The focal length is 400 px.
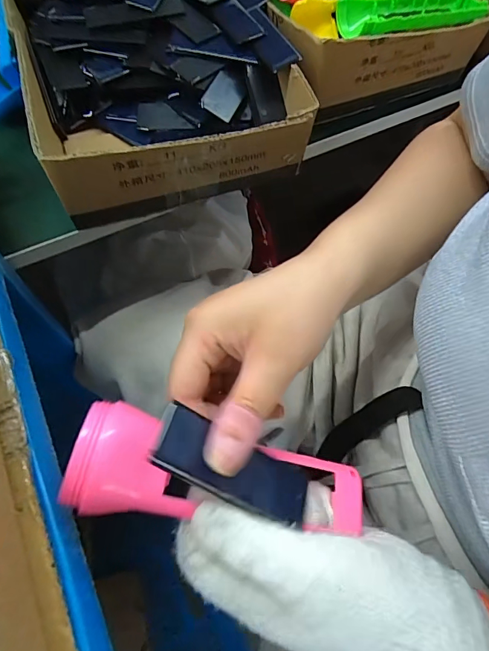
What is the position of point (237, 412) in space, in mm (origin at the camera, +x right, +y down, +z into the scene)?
(-3, 39, 194)

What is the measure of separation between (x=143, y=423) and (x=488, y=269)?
0.596ft

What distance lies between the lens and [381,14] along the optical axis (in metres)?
0.356

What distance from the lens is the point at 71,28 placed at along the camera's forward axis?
34.3 cm

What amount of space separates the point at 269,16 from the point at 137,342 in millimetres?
347

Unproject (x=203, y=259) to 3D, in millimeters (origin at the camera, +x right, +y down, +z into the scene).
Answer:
(-54, -90, 526)

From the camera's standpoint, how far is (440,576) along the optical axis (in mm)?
209

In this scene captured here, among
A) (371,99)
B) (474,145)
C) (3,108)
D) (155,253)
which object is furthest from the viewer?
(155,253)

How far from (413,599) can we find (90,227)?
32.0 centimetres

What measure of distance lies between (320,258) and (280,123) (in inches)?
5.49

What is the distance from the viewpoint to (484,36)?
0.380m

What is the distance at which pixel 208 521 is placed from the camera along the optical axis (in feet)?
0.652

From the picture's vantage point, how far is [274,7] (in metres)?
0.351

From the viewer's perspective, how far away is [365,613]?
0.592 feet

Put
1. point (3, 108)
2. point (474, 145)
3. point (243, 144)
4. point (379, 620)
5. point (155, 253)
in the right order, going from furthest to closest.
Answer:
1. point (155, 253)
2. point (3, 108)
3. point (243, 144)
4. point (474, 145)
5. point (379, 620)

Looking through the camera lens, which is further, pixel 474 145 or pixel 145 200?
pixel 145 200

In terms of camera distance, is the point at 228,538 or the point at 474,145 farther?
the point at 474,145

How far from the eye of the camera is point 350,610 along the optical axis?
0.181 meters

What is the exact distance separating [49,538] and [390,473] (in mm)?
236

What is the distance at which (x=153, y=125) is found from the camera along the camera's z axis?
13.95 inches

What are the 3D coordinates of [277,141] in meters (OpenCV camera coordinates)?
(0.026, -0.150, 0.307)

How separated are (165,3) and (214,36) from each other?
6.5 cm
